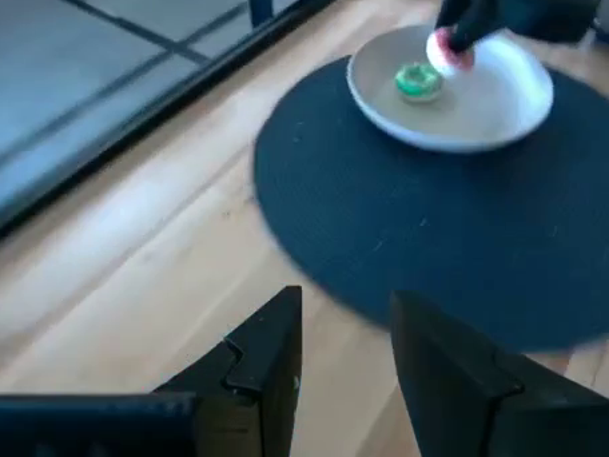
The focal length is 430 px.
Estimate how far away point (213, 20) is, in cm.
220.2
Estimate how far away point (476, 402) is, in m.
0.064
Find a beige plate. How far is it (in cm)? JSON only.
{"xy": [492, 104], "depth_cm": 43.9}
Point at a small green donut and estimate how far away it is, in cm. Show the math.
Location: (417, 78)
Edge pixels: (395, 82), (441, 82)
Size in the image = 441 - 395 = 46 px
True size: about 4.6 cm
Distance = focal length * true size / size in the image = 430 * 4.6 / 46 = 43.0 cm
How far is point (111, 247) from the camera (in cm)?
34.9
